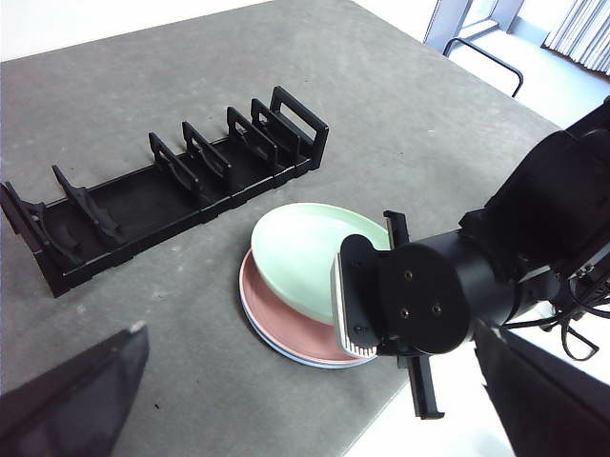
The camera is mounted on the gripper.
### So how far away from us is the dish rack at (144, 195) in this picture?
58 cm

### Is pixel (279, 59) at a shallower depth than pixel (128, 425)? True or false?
false

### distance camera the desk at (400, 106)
85 cm

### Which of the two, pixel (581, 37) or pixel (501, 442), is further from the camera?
pixel (581, 37)

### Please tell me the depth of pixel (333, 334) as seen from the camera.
49 cm

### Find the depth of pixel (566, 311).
40 cm

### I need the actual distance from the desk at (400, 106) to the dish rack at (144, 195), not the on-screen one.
52 cm

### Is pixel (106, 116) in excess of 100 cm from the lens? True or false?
false

